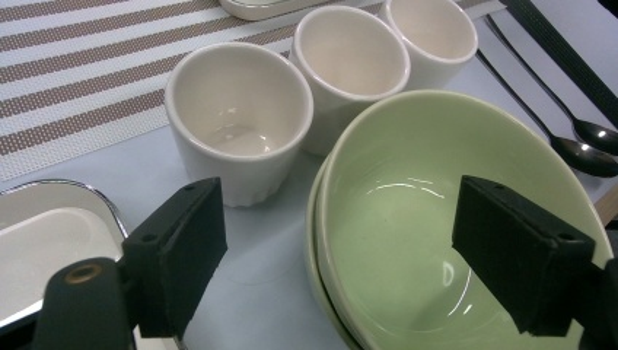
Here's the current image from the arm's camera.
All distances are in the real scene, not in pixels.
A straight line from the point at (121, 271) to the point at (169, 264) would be 0.4 inches long.
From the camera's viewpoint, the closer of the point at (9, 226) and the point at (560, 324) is the point at (560, 324).
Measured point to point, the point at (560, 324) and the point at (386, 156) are 4.0 inches apart.
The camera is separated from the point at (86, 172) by 6.8 inches.
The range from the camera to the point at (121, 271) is 2.5 inches.
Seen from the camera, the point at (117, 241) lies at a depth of 6.0 inches.
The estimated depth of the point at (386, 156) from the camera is 6.3 inches.
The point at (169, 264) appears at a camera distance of 2.5 inches.
